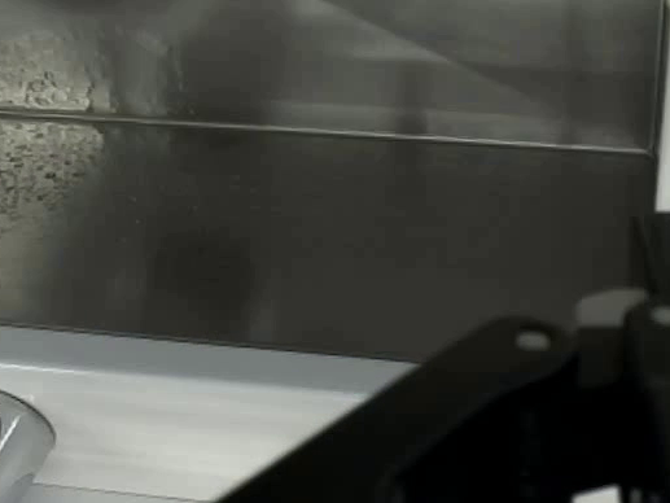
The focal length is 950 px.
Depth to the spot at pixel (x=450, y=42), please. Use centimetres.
Approximately 44.8 centimetres
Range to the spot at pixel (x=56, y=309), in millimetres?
Approximately 432 millimetres
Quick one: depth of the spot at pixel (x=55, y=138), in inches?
Approximately 21.0 inches
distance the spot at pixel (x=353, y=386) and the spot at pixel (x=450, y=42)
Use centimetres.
Approximately 17.4 centimetres
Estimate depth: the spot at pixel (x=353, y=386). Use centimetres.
Approximately 37.8 centimetres
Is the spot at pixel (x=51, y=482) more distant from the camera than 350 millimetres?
Yes
